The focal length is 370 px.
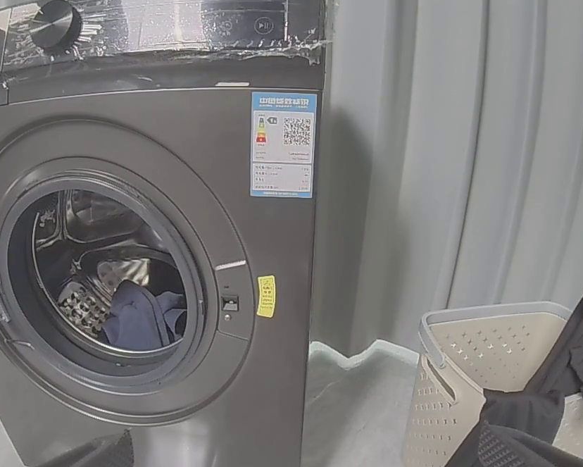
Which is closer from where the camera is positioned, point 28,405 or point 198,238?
point 198,238

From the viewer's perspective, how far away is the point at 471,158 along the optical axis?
0.896 metres

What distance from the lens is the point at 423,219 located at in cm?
99.0

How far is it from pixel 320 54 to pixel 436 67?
0.682 m

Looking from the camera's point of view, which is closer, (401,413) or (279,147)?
(279,147)

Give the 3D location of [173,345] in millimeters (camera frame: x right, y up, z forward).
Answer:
(-193, -181, 562)

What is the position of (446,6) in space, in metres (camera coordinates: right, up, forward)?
(0.395, 0.589, 0.812)

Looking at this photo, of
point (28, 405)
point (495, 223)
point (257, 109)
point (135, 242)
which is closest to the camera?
point (257, 109)

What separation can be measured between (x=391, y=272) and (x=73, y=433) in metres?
0.901

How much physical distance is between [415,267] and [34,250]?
3.074 ft

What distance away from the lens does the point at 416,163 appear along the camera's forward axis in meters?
0.966

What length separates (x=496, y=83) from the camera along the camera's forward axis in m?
0.876

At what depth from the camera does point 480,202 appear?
977mm

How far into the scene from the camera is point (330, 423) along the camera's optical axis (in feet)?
2.698

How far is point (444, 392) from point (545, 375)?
16.5 centimetres

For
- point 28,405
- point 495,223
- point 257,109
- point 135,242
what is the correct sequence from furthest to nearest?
point 495,223, point 135,242, point 28,405, point 257,109

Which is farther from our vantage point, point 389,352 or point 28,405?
point 389,352

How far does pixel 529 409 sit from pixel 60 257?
2.939ft

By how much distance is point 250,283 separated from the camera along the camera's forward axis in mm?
431

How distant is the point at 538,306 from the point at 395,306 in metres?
0.466

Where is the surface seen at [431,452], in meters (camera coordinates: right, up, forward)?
(0.252, -0.394, 0.566)

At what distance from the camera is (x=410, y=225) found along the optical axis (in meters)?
1.015

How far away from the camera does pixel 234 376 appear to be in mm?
474
